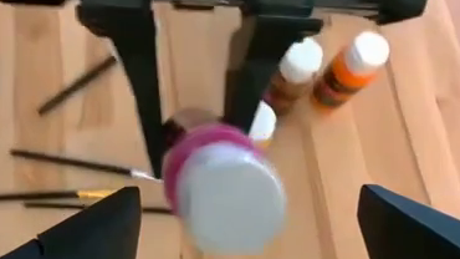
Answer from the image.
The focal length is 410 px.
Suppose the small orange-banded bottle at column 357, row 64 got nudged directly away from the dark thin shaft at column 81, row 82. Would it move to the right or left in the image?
Right

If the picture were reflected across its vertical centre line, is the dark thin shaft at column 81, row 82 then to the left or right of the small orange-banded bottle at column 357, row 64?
Right

